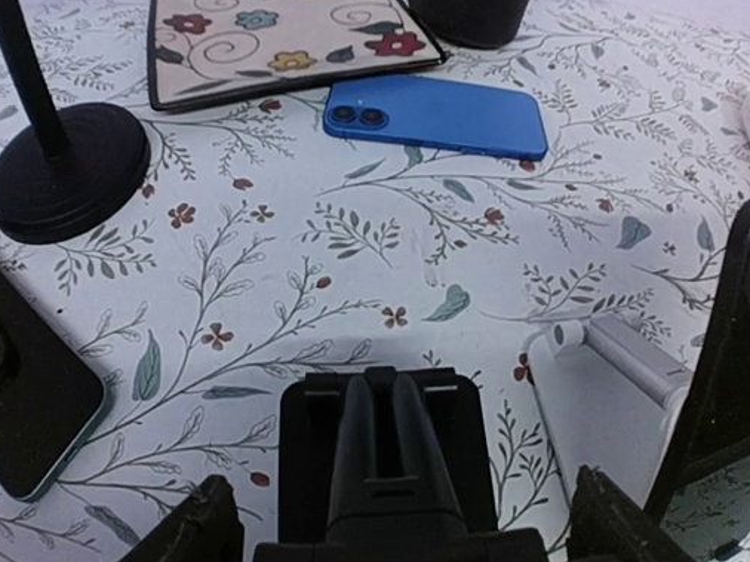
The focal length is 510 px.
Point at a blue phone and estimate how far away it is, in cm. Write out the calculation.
Pixel: (409, 110)
Edges: (330, 100), (543, 127)
Apparent span = √((543 - 330)² + (127 - 100)²) = 215 px
Real span ≈ 14.4 cm
Distance = focal length · real span / apparent span = 510 · 14.4 / 215 = 34.2 cm
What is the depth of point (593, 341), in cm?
20.8
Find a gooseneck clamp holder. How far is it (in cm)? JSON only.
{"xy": [73, 166], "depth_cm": 25.0}
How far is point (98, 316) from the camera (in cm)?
21.5
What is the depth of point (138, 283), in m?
0.23
